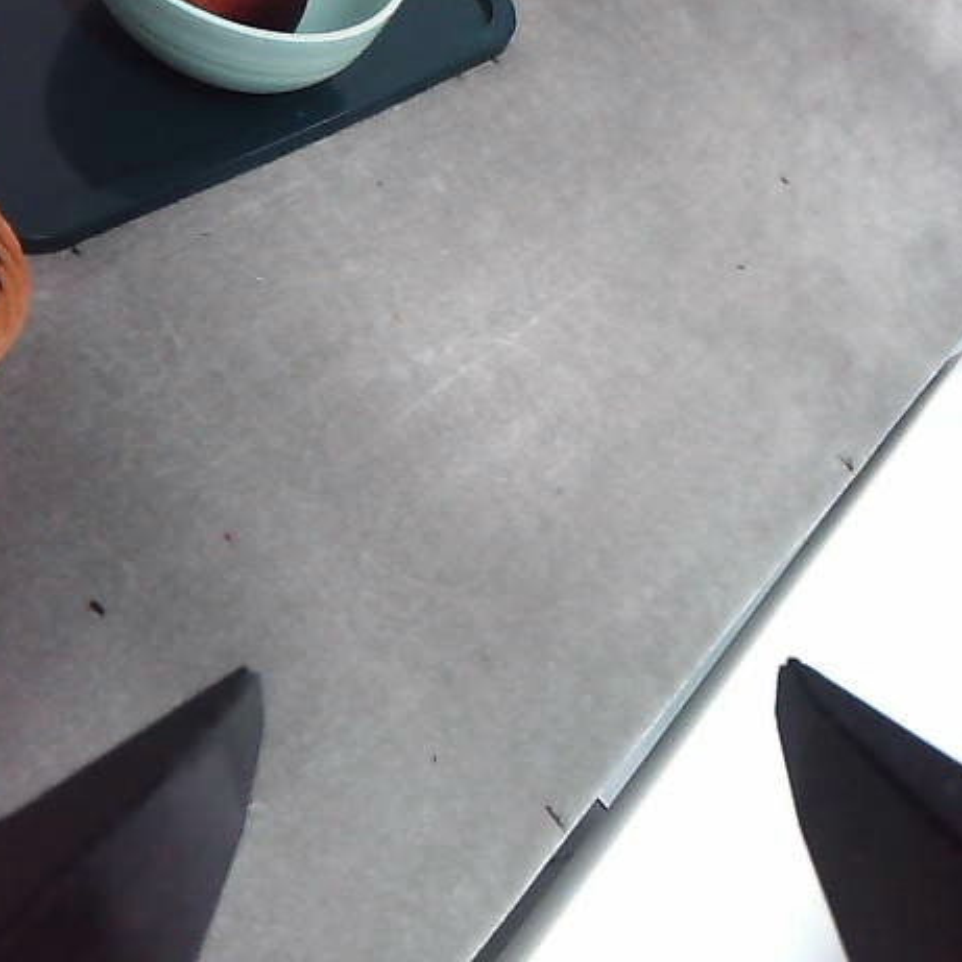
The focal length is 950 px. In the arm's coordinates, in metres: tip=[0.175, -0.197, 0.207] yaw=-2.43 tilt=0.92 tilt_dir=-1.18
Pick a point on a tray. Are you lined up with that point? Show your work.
Tray: pixel (78, 132)
Where the gripper would land if lowered straight down: (284, 852)
Gap right in the image ≈ -0.101 m
Gap up in the image ≈ 0.228 m
Image right, in the arm's axes = (cos(yaw), sin(yaw)) = (cos(-2.43), sin(-2.43)) = (-0.757, -0.653)
Image up, in the arm's axes = (-sin(yaw), cos(yaw)) = (0.653, -0.757)
Move = gap right × image right + gap up × image up = -0.101 × (-0.757, -0.653) + 0.228 × (0.653, -0.757) = (0.225, -0.107) m
New position = tip + move = (0.175, -0.197) + (0.225, -0.107) = (0.400, -0.304) m
Length of the move = √(0.225² + (-0.107)²) = 0.249 m
Lined up (within 0.02 m)? 0.249 ≥ 0.02, so no
